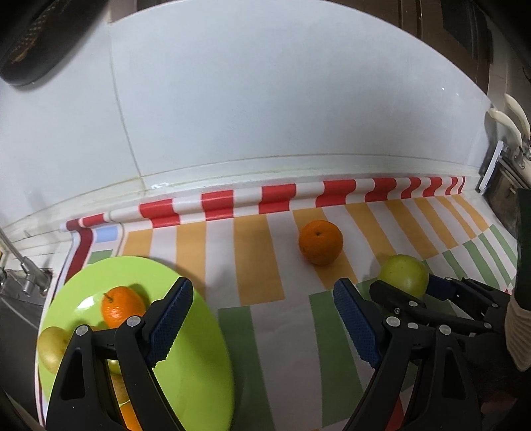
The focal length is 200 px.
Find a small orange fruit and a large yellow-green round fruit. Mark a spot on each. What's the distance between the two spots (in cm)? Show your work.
Small orange fruit: at (319, 238), depth ≈ 17.3 cm
Large yellow-green round fruit: at (402, 271), depth ≈ 13.1 cm
Difference across the image ≈ 6.6 cm
Depth difference = 17.3 - 13.1 = 4.2 cm
Distance = √(difference across the image² + depth difference²) = √(6.6² + 4.2²) = 7.8 cm
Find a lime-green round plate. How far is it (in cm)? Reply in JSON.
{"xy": [194, 377], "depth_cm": 10.7}
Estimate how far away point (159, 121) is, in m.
0.164
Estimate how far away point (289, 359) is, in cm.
12.8
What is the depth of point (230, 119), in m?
0.180
